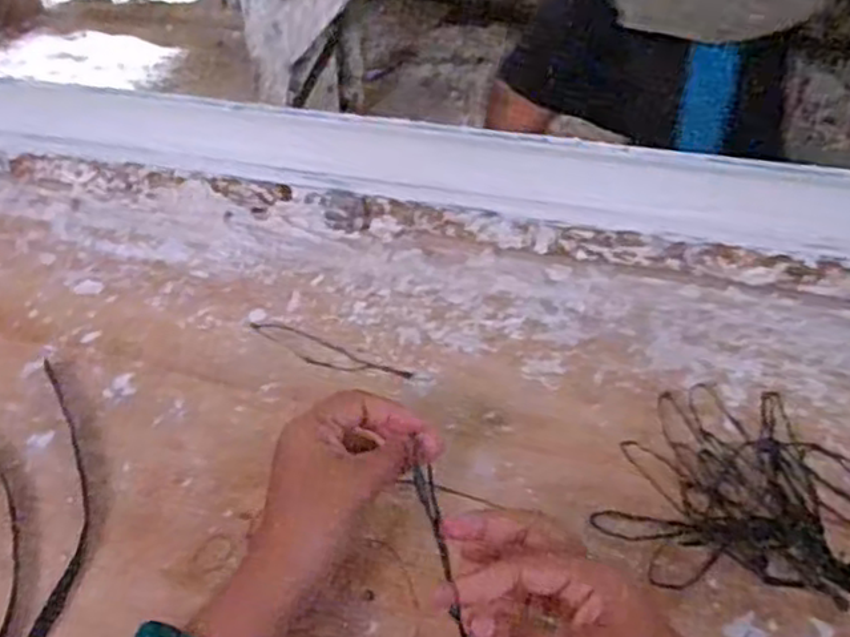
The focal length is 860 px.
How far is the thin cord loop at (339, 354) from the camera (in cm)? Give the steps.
Edges: (250, 321), (411, 381)
Actual span ≈ 12.4 cm
Apparent span = √((411 − 250)² + (381 − 321)²) = 172 px
Distance from the camera = focal length × actual span / apparent span = 860 × 12.4 / 172 = 62.0 cm
